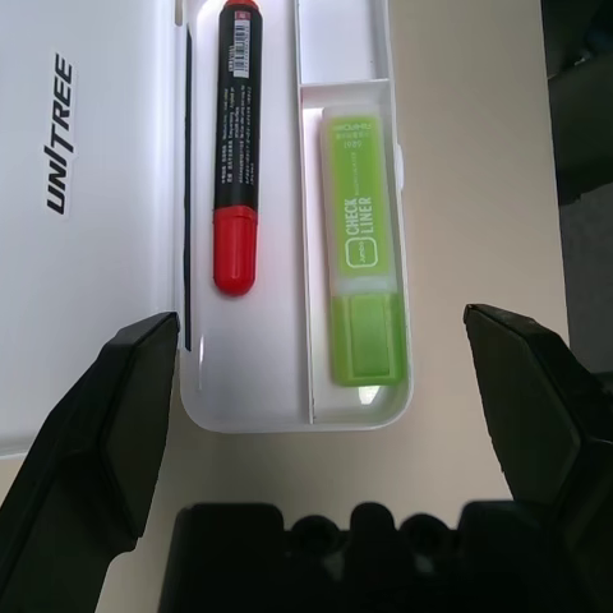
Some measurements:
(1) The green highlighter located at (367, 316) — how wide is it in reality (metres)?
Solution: I'd say 0.024 metres.
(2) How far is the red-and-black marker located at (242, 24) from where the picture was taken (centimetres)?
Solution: It's roughly 20.2 centimetres from the lens.
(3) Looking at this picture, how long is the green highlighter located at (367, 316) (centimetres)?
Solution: I make the green highlighter located at (367, 316) about 10.9 centimetres.
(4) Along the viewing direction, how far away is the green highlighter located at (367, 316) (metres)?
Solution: About 0.181 metres.
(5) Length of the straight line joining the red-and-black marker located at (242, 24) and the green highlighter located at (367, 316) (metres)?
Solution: Around 0.128 metres, point to point.
